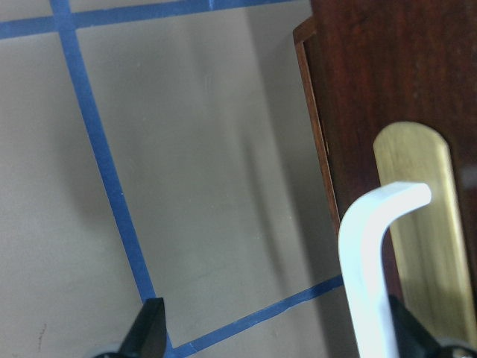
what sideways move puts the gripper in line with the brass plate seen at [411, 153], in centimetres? Best guess: 5.4 centimetres to the right.
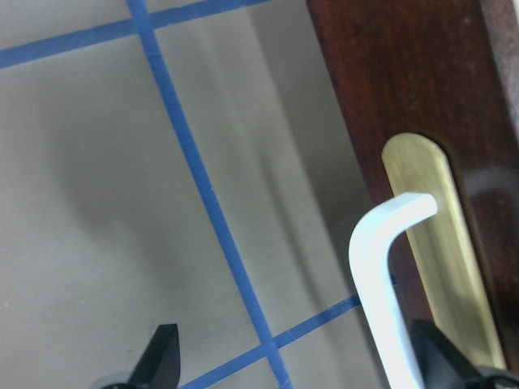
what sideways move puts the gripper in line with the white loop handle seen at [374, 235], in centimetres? Best guess: 2.7 centimetres to the right.
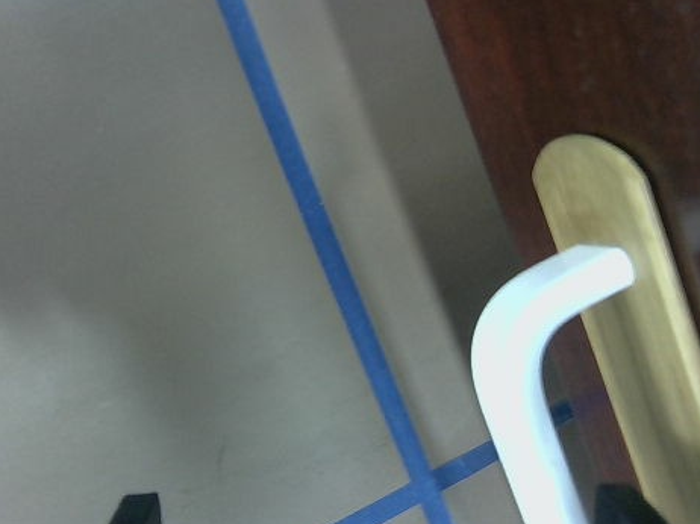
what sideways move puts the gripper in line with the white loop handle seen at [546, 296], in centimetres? Best guess: 3.1 centimetres to the right.
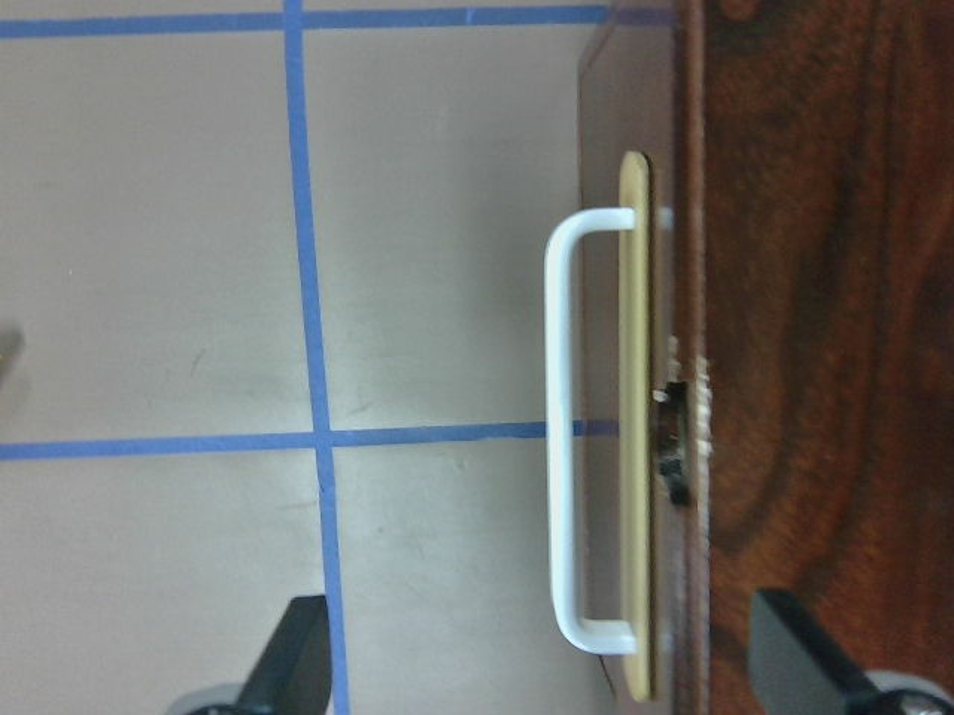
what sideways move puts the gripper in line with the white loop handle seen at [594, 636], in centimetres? Best guess: 3.3 centimetres to the right.
